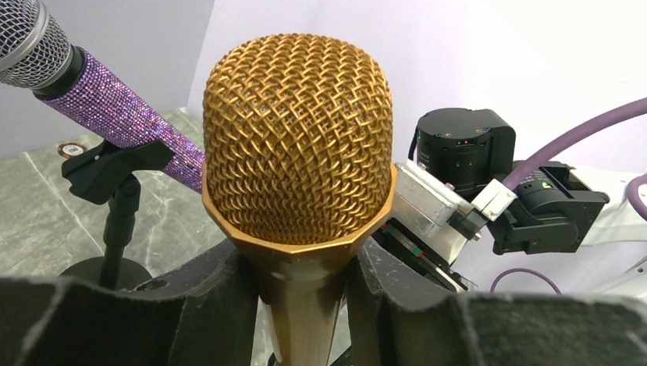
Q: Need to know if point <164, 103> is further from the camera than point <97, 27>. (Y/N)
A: Y
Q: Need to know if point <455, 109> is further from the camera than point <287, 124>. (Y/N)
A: Y
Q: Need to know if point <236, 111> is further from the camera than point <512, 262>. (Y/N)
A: N
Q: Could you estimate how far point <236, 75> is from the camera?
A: Approximately 0.064 meters
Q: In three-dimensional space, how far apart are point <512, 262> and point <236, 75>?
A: Approximately 0.793 meters
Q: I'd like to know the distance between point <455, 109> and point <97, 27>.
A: Approximately 0.524 meters
